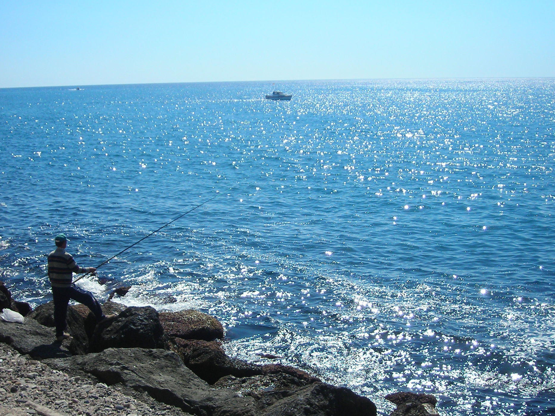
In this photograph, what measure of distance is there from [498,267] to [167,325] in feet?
37.8

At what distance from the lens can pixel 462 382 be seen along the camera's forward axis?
11905mm

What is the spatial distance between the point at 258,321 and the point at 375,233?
992cm

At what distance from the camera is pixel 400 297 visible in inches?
632

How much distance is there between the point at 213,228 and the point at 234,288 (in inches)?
272

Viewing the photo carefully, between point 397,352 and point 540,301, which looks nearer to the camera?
point 397,352

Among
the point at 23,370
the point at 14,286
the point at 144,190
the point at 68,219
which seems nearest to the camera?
the point at 23,370

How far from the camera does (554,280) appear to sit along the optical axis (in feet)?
57.4

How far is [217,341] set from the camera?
12.7 meters

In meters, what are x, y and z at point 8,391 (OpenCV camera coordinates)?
(-3.49, 2.39, 6.93)

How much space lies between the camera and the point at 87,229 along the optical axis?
22.0m

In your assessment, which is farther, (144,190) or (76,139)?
(76,139)

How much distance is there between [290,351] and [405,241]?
33.8 ft

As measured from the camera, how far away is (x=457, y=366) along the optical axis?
41.1 ft

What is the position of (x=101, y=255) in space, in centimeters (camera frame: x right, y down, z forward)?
(-610, 165, 1870)

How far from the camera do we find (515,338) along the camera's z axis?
44.8ft

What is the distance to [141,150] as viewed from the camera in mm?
51260

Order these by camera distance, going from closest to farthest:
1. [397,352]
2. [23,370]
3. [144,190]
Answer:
[23,370] → [397,352] → [144,190]

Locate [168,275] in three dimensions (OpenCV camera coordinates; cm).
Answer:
(-345, 216, 1731)

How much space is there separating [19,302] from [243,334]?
550 cm

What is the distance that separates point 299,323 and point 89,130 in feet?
215

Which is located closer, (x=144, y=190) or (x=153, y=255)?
(x=153, y=255)

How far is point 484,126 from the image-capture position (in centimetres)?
7728
